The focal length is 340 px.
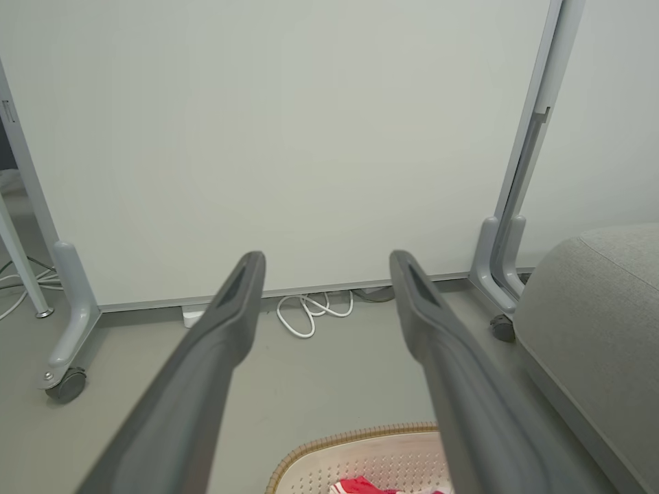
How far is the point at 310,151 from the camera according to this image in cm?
66.7

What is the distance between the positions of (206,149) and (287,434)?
53.6 cm

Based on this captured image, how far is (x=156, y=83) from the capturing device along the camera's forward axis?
563 mm

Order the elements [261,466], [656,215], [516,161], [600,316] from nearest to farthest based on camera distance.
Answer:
1. [600,316]
2. [261,466]
3. [516,161]
4. [656,215]

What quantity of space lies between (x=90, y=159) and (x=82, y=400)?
1.488 ft

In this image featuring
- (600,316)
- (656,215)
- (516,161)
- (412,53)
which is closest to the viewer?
(600,316)

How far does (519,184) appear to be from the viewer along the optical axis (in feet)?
2.600

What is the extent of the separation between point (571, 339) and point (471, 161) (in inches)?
16.26

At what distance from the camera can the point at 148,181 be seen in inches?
25.26

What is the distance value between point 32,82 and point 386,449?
783 mm

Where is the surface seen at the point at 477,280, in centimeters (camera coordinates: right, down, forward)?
(39.4, 8.8, 88.1)

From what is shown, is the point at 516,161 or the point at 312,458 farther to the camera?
the point at 516,161

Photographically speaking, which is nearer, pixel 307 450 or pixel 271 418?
pixel 307 450

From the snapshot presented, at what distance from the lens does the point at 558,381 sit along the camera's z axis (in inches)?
21.17

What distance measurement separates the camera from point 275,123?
0.629m

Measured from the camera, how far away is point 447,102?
662 millimetres

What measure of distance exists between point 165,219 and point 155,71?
276 millimetres

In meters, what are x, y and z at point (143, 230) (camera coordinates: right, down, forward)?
(-0.378, -0.034, 0.689)

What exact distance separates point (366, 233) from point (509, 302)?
0.388 m

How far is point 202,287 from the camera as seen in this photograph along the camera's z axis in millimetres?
781

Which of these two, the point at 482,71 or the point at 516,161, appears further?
the point at 516,161

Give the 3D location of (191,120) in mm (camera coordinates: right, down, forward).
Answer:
(-246, -228, 601)

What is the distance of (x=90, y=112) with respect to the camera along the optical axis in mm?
567
